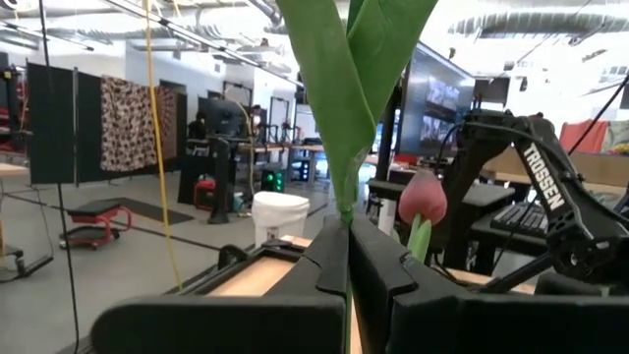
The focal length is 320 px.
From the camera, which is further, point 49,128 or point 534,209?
point 49,128

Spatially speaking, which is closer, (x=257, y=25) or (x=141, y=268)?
(x=141, y=268)

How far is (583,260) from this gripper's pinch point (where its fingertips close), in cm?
35.3

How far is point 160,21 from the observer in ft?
15.019

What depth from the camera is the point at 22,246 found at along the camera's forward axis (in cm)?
254.2

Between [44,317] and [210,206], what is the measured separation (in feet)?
7.861

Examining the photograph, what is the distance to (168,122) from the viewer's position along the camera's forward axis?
569.3cm

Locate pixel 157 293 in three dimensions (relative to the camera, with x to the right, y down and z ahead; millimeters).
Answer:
(-1069, 760, 2120)

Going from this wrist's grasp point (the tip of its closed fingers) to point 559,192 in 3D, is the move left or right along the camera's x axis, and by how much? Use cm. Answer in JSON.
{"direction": "right", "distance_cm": 27.7}

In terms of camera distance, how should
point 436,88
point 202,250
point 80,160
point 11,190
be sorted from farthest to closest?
point 80,160 > point 11,190 > point 202,250 > point 436,88

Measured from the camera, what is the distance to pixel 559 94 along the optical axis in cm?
451.7

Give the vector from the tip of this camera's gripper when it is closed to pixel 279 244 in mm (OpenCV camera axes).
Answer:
(-108, 148, 723)

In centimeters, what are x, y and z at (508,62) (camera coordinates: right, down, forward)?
(280.9, -172.7, 462.7)

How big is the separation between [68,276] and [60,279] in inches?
2.13

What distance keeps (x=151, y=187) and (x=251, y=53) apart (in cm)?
274.4

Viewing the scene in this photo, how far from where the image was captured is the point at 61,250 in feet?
8.491

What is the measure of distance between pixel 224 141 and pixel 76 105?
2.410m

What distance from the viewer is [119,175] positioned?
16.915 feet

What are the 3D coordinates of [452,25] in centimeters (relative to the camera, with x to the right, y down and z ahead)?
(180.0, -206.1, 419.7)

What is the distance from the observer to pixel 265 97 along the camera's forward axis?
5.690 metres

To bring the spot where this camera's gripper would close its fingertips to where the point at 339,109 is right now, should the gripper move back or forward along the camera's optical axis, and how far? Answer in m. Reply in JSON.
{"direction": "back", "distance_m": 0.018}

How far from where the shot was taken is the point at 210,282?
24.13 inches

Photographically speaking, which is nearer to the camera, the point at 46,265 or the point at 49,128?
the point at 46,265

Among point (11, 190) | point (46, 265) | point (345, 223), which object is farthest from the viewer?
point (11, 190)

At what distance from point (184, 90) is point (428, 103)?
205.47 inches

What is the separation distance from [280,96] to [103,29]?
2866 millimetres

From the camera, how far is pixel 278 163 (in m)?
5.395
